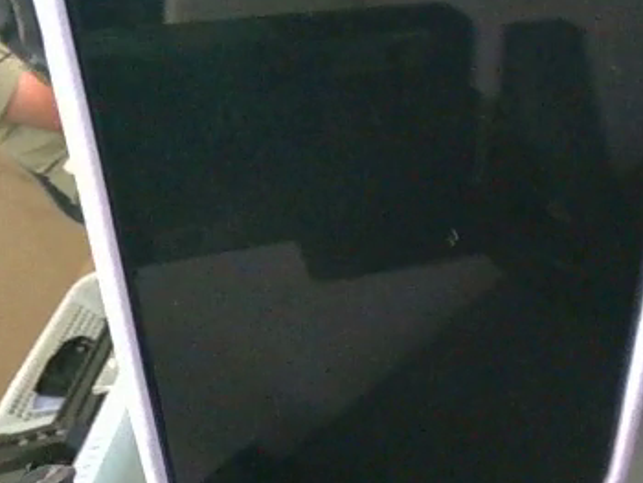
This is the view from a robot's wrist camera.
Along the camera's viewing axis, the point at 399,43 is 8.3 centimeters out.
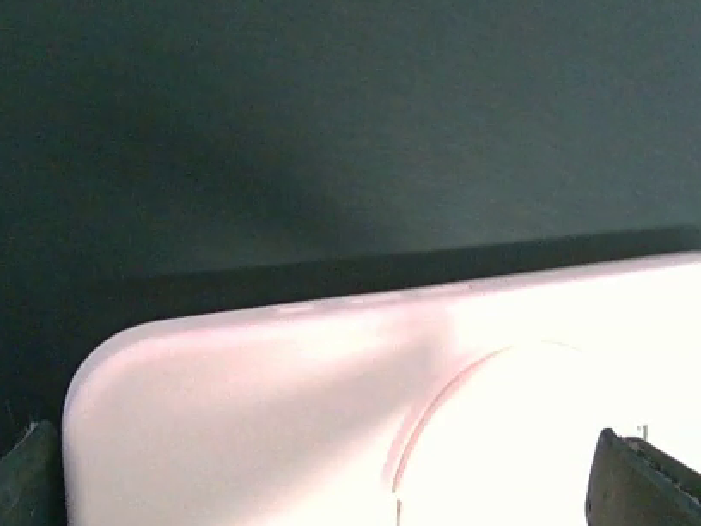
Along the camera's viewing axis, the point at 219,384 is 9.3 centimeters out.
